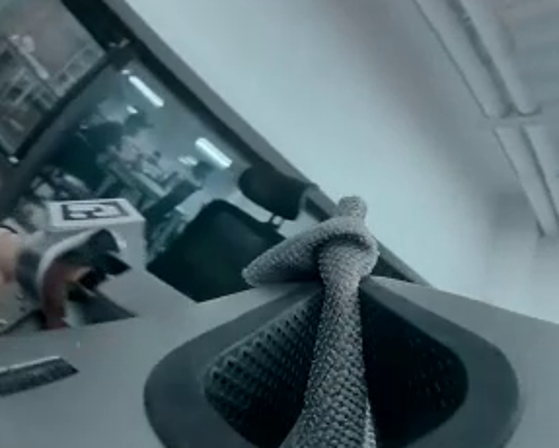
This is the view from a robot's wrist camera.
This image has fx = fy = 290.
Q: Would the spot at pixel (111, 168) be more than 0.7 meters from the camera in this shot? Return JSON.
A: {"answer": true}
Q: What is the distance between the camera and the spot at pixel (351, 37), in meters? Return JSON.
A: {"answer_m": 1.77}
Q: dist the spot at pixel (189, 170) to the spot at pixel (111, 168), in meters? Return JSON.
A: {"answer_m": 0.46}
